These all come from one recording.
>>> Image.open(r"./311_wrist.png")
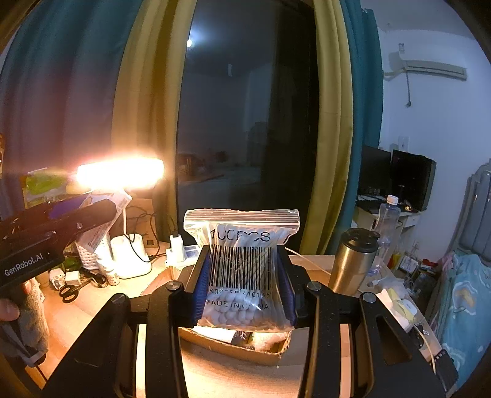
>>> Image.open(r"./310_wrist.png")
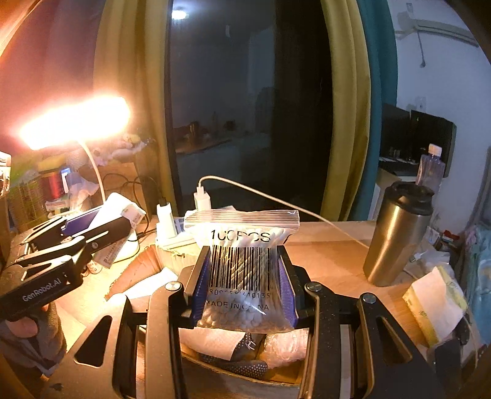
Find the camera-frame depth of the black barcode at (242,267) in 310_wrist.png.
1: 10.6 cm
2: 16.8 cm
1
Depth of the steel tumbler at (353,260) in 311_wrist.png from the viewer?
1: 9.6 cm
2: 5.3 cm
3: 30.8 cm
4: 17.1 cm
3
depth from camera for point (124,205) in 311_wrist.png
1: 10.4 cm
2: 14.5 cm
2
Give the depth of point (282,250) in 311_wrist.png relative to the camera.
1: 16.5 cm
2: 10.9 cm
2
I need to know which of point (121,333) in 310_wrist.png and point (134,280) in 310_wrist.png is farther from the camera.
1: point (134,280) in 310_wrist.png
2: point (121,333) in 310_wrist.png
1
